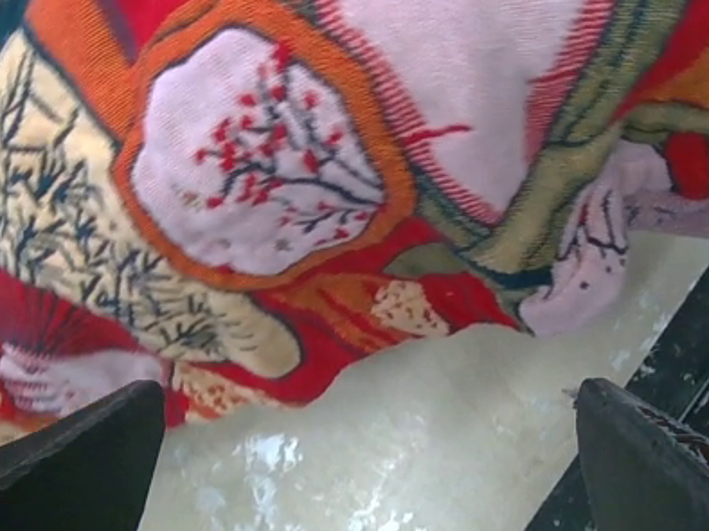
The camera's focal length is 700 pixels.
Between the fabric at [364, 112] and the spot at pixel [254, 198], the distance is 3.9 cm.
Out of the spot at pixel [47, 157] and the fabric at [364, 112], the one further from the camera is the spot at pixel [47, 157].
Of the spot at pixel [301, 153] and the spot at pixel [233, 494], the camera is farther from the spot at pixel [233, 494].
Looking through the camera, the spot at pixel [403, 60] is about 14.4 cm away.
